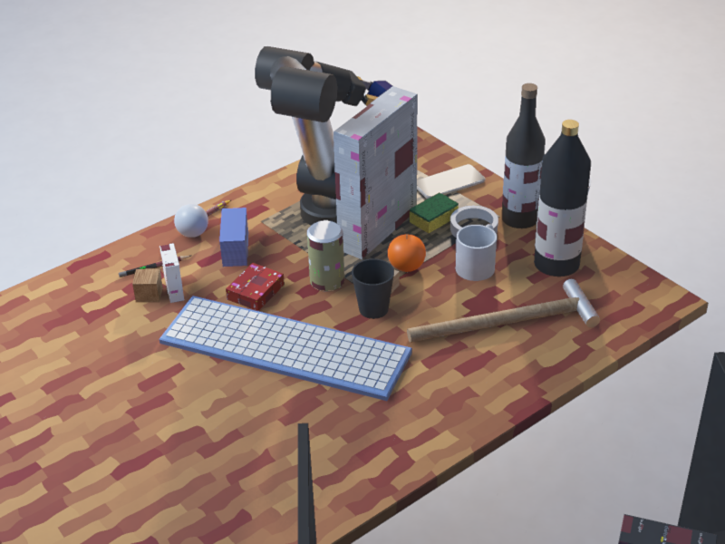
Depth to the hammer near (x=512, y=315), please. Round it.
Answer: ~217 centimeters.
Compare the depth of the box near (x=255, y=286) and the point at (x=47, y=121); which is closer to the camera?
Answer: The box near (x=255, y=286).
Estimate the camera's range to the pencil near (x=148, y=267). Round it.
Answer: ~233 centimeters.
Can you tell if the point at (x=389, y=254) is closer to the camera than the point at (x=698, y=150)? Reply YES or NO.
Answer: YES.
So how much further back is the point at (x=286, y=180) than the keyboard near (x=288, y=347), then? Round it.
Answer: ~44 centimeters.
Tell me the distance from the viewpoint to the point at (x=168, y=276). Round it.
Answer: ~221 centimeters.
From the camera's viewpoint, is the point at (x=387, y=131) closer in than the point at (x=681, y=340)? Reply YES or NO.
Answer: YES.
